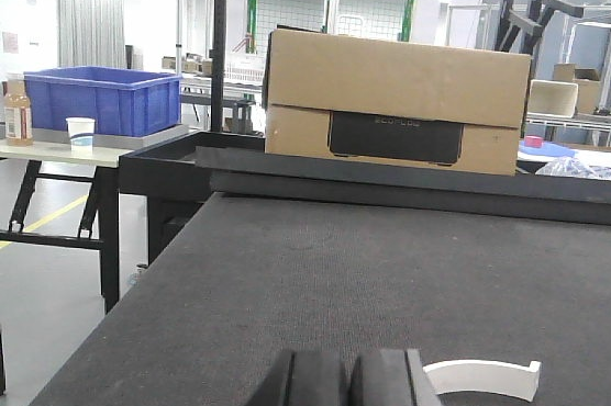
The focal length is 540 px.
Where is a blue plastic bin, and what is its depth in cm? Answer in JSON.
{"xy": [130, 102], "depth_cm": 144.2}
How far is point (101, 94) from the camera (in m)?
1.432
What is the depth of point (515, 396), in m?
0.431
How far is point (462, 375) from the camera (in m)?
0.429
